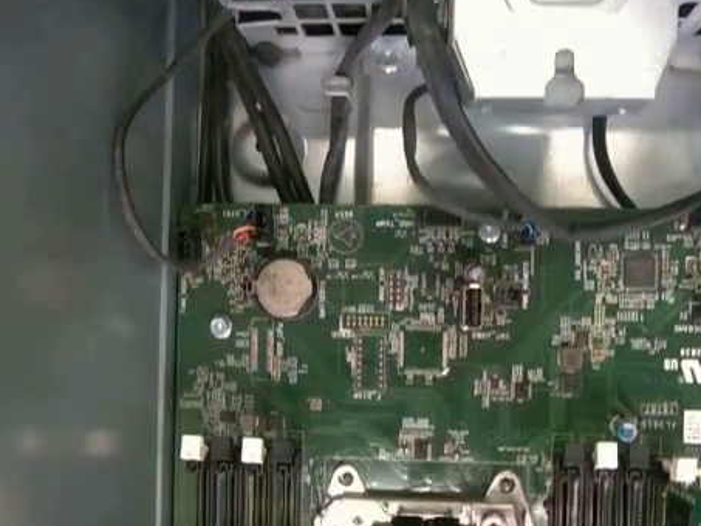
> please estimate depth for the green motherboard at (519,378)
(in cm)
about 20.7 centimetres
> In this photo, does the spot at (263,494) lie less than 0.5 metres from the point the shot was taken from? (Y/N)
Y
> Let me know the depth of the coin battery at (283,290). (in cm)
about 21.4 centimetres
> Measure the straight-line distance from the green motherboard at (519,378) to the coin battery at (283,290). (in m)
about 0.087 metres
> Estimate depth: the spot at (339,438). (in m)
about 0.213 metres
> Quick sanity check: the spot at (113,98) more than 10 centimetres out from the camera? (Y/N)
Y
